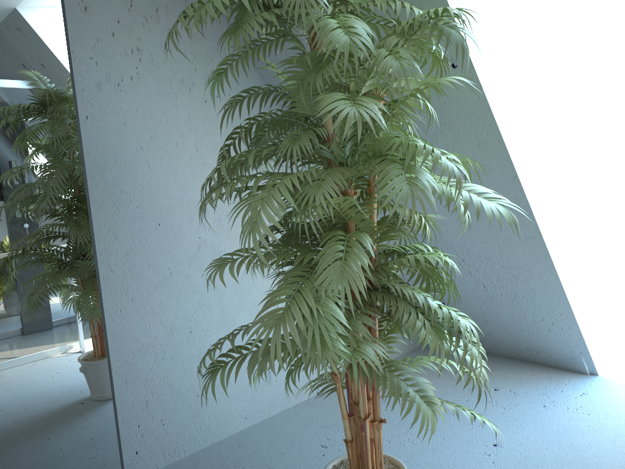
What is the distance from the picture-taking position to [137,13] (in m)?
2.29

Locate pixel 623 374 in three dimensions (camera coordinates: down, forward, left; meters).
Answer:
(0.77, 2.97, -1.71)

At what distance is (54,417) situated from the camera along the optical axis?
2.11m

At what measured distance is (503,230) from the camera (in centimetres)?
258

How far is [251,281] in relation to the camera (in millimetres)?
2735

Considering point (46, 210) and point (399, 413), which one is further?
point (399, 413)

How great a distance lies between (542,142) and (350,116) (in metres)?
1.58

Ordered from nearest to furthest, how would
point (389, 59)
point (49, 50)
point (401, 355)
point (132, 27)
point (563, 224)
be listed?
point (389, 59)
point (49, 50)
point (132, 27)
point (563, 224)
point (401, 355)

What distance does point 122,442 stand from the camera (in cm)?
229

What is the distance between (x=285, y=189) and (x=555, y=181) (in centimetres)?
174

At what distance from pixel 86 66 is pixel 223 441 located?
5.88ft

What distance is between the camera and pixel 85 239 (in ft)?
7.14

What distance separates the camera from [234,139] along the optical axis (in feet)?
5.45

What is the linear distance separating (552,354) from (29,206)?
9.12 ft

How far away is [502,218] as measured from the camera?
253 centimetres

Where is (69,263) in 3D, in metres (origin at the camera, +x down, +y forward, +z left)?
(0.11, 2.14, 0.96)

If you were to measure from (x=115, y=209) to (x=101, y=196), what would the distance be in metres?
0.08

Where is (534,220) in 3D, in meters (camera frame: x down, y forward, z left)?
(-0.06, 2.43, -1.00)

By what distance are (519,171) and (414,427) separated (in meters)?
1.29

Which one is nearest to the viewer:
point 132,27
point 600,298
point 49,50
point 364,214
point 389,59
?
point 389,59

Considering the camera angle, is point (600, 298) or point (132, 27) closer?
point (132, 27)

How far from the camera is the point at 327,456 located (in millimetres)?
2396

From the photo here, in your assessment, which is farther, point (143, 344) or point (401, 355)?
point (401, 355)
